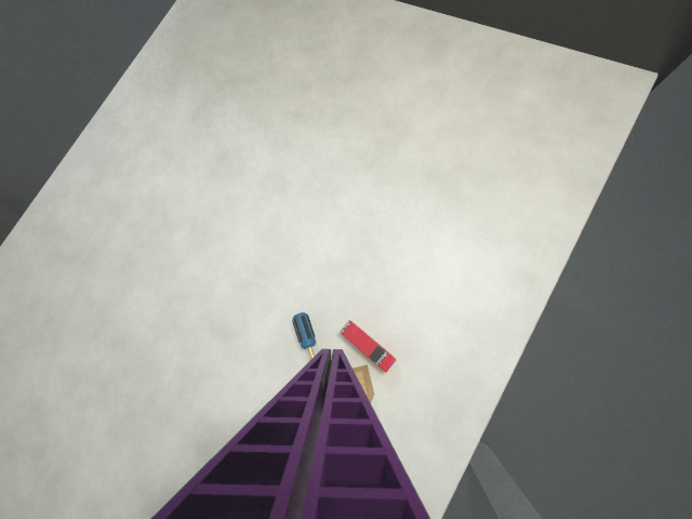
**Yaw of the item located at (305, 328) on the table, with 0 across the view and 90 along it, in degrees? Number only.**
70

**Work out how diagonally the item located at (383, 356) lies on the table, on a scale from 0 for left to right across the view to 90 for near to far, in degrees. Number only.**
40

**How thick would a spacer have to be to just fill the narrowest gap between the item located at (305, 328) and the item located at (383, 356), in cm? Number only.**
3

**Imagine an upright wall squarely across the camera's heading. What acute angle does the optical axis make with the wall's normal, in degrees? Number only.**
74

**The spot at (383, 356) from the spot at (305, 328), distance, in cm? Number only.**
10

